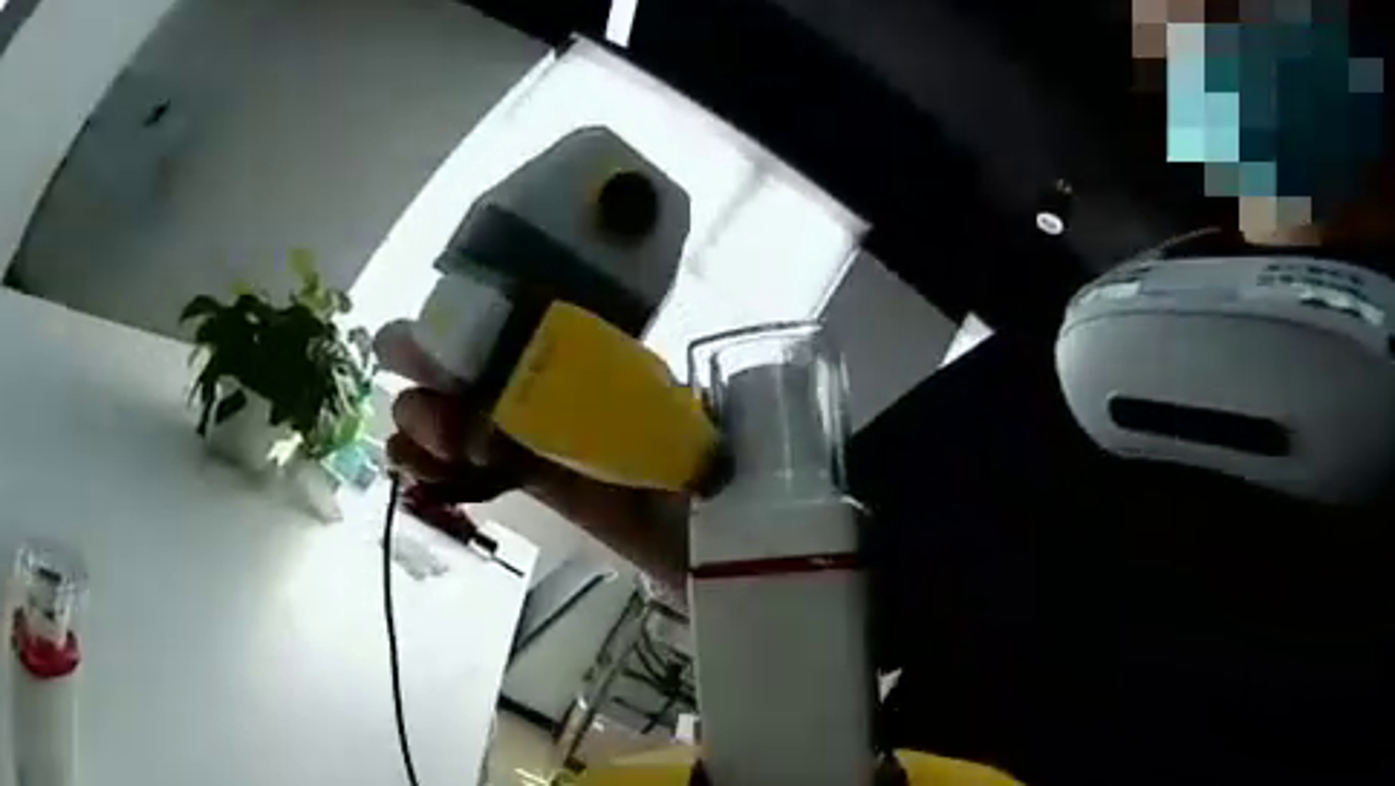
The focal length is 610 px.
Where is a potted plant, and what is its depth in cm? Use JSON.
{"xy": [287, 377], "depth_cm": 72.8}
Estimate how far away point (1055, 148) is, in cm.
195.8
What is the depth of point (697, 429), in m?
0.104
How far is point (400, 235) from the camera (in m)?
2.073
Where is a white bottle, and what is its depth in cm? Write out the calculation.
Position in the image: (775, 567)
Edge pixels: (698, 673), (871, 660)
Apparent size = sqrt((871 - 698)**2 + (673 - 660)**2) = 173 px
Physical size ~ 3.0 cm
Depth = focal length * physical size / apparent size = 610 * 3.0 / 173 = 10.6 cm
